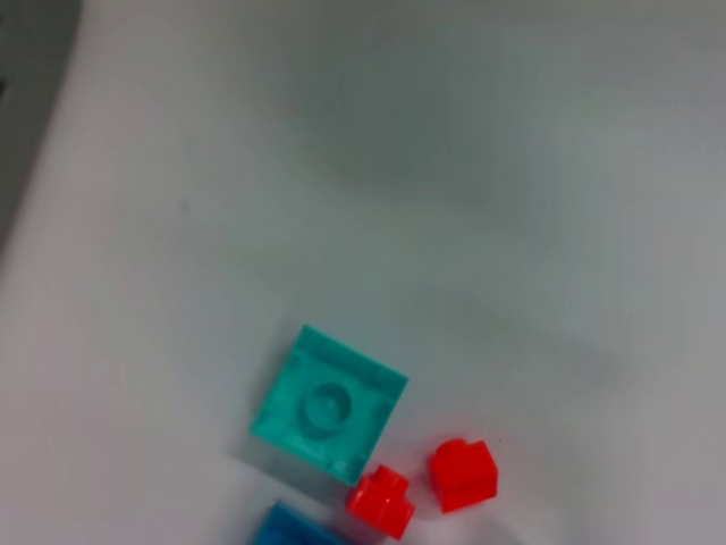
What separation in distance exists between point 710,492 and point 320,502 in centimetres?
11.0

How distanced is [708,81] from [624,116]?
0.099ft

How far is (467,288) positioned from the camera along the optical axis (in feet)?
0.665

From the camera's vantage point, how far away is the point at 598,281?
20.5 cm

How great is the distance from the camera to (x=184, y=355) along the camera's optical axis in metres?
0.196

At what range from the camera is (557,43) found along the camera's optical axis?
0.713 feet

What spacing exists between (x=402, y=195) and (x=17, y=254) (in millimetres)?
110

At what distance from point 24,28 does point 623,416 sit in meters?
0.187

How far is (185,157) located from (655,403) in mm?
154

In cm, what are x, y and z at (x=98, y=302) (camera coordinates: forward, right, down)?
(19.6, -7.2, 0.7)

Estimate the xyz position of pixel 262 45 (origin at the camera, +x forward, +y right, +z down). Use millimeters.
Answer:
(212, -28, -70)

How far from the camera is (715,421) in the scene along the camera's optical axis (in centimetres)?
20.0

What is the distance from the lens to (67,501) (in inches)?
7.41

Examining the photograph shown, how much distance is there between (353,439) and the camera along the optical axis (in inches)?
7.34

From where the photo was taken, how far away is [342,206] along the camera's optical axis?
205mm

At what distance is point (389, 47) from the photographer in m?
0.214

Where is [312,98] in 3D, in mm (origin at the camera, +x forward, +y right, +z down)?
(210, -13, -54)
